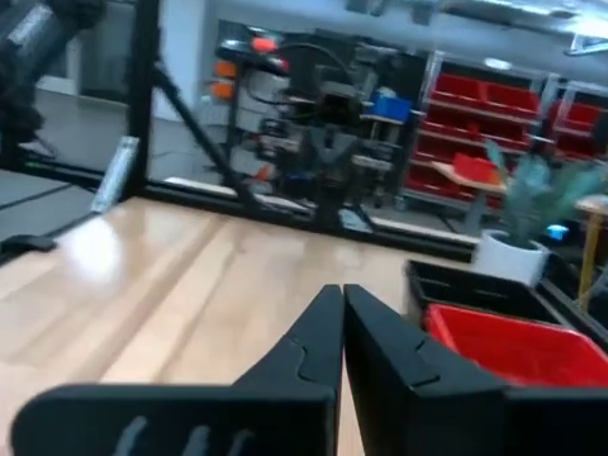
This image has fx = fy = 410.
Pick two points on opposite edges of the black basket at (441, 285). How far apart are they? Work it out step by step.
Actual size ≈ 16.2 cm
Edge pixels: (408, 284), (552, 310)
Size in pixels = √((552 - 408)² + (310 - 284)²) = 146 px
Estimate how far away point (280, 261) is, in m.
0.601
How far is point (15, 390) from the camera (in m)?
0.293
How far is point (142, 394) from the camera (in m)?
0.034
